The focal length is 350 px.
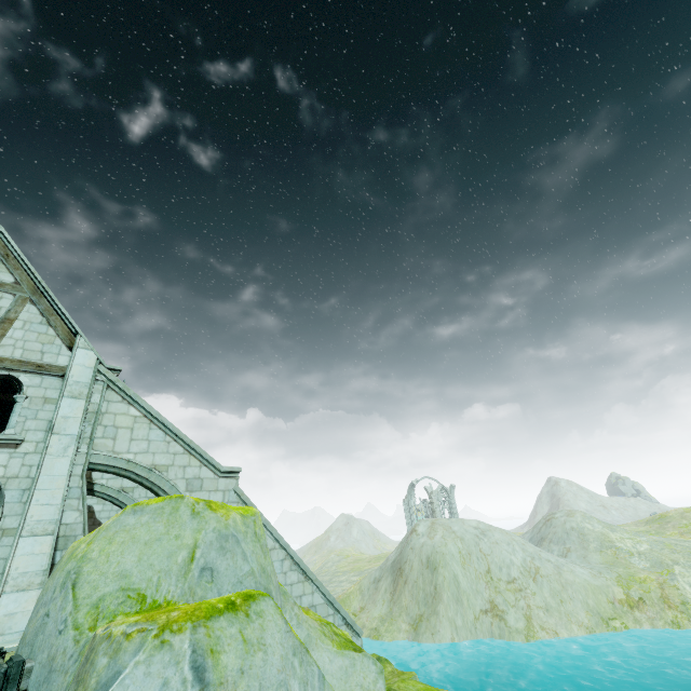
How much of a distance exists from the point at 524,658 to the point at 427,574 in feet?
28.7

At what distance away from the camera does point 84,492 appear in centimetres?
936

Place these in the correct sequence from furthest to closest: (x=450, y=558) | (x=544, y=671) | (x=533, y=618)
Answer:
(x=450, y=558) → (x=533, y=618) → (x=544, y=671)

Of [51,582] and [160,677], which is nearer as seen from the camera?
[160,677]

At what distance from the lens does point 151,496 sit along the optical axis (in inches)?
568

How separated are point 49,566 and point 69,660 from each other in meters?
5.48

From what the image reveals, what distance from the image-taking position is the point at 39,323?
10.4 metres

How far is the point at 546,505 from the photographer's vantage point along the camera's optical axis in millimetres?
78500

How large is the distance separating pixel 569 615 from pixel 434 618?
1052cm

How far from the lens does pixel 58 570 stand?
530 cm

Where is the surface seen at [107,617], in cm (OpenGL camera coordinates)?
(-305, -348, -442)

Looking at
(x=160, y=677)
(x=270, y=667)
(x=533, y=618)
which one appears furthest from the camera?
(x=533, y=618)

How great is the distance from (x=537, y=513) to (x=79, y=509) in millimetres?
93258

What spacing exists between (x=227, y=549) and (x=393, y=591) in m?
35.5

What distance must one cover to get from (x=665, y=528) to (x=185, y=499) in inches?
2242

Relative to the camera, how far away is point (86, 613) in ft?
14.6

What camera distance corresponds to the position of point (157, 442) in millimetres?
11000

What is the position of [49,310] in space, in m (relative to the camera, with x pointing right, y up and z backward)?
(-9.16, 1.08, -10.68)

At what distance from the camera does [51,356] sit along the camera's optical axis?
33.7 feet

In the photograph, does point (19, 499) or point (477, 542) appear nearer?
point (19, 499)

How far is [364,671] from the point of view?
916cm

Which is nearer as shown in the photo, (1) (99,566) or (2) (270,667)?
(2) (270,667)

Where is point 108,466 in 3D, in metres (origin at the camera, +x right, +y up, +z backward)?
(-6.87, -3.52, -10.02)
